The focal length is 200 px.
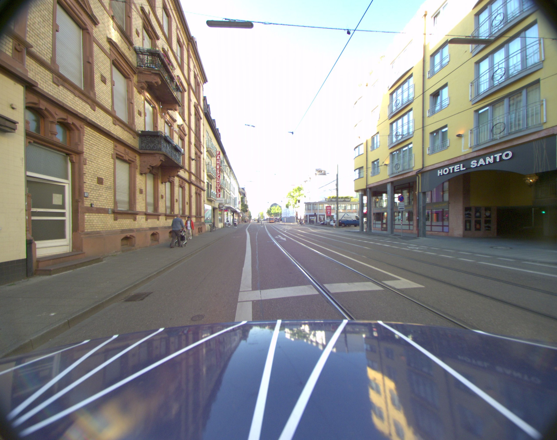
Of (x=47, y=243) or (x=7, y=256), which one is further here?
(x=47, y=243)

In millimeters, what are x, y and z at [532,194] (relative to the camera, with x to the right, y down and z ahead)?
(17832, -1953, 13772)

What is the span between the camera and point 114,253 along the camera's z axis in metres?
7.47

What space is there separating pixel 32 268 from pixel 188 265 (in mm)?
3861

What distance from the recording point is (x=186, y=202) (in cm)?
1581

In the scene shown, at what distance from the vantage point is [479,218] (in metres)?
14.7

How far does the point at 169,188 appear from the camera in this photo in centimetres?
1305

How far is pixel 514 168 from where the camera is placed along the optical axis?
9.54m

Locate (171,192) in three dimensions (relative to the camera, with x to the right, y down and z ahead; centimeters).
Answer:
(-725, -198, 1310)

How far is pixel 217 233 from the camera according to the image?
21.7 metres

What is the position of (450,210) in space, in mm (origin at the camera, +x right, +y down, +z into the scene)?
(13549, -952, 15534)

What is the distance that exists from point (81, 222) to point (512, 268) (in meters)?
14.2

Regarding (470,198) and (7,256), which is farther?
(470,198)

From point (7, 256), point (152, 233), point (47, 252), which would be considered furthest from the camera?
point (152, 233)

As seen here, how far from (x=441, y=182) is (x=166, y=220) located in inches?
715

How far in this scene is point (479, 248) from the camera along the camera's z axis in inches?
409

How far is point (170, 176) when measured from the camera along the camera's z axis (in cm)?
1137

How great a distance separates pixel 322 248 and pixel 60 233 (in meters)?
10.3

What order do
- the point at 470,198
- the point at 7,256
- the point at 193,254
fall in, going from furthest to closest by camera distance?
the point at 470,198
the point at 193,254
the point at 7,256

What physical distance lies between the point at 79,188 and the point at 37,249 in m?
1.98

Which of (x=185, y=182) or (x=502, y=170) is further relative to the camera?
(x=185, y=182)

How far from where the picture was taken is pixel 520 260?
25.5ft

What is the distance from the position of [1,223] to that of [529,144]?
18.4m
